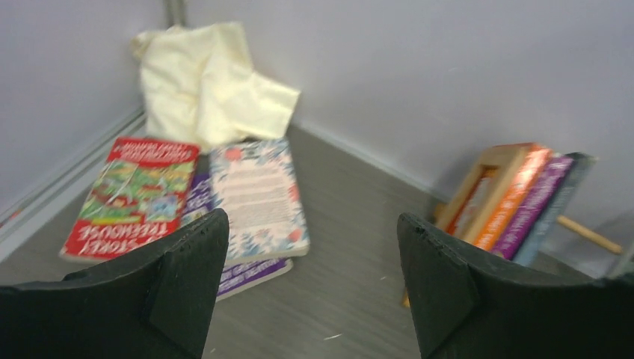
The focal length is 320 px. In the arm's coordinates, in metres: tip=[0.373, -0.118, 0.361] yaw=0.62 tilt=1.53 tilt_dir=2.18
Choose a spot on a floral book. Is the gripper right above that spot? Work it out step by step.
Floral book: at (252, 171)
Where the gripper would land: (243, 352)
Gap right in the picture ~ -0.024 m, ignoring height (the point only appears right of the landing spot because of the viewpoint)
Gap up in the picture ~ 0.246 m
Picture right, in the arm's axes = (cos(yaw), sin(yaw)) = (cos(0.62), sin(0.62)) = (0.814, 0.581)
Picture up, in the arm's axes = (-sin(yaw), cos(yaw)) = (-0.581, 0.814)
Move = gap right * picture right + gap up * picture up = -0.024 * (0.814, 0.581) + 0.246 * (-0.581, 0.814) = (-0.162, 0.186) m
New position = tip + move = (0.373, -0.118) + (-0.162, 0.186) = (0.211, 0.068) m
Length of the move = sqrt((-0.162)**2 + 0.186**2) = 0.247 m
Lined up (within 0.02 m)? 0.247 >= 0.02, so no
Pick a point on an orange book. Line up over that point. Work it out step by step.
Orange book: at (537, 156)
Where the gripper would land: (243, 352)
Gap right in the picture ~ 0.299 m
Gap up in the picture ~ 0.178 m
Picture right, in the arm's axes = (cos(yaw), sin(yaw)) = (cos(0.62), sin(0.62)) = (0.814, 0.581)
Picture up, in the arm's axes = (-sin(yaw), cos(yaw)) = (-0.581, 0.814)
Move = gap right * picture right + gap up * picture up = 0.299 * (0.814, 0.581) + 0.178 * (-0.581, 0.814) = (0.140, 0.319) m
New position = tip + move = (0.373, -0.118) + (0.140, 0.319) = (0.513, 0.201) m
Length of the move = sqrt(0.140**2 + 0.319**2) = 0.348 m
Lined up before the move (within 0.02 m)? 0.348 >= 0.02, so no
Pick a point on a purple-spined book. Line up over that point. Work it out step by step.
Purple-spined book: at (546, 185)
Where the gripper would land: (243, 352)
Gap right in the picture ~ 0.317 m
Gap up in the picture ~ 0.152 m
Picture right, in the arm's axes = (cos(yaw), sin(yaw)) = (cos(0.62), sin(0.62)) = (0.814, 0.581)
Picture up, in the arm's axes = (-sin(yaw), cos(yaw)) = (-0.581, 0.814)
Move = gap right * picture right + gap up * picture up = 0.317 * (0.814, 0.581) + 0.152 * (-0.581, 0.814) = (0.170, 0.308) m
New position = tip + move = (0.373, -0.118) + (0.170, 0.308) = (0.543, 0.190) m
Length of the move = sqrt(0.170**2 + 0.308**2) = 0.352 m
Lined up before the move (within 0.02 m)? 0.352 >= 0.02, so no
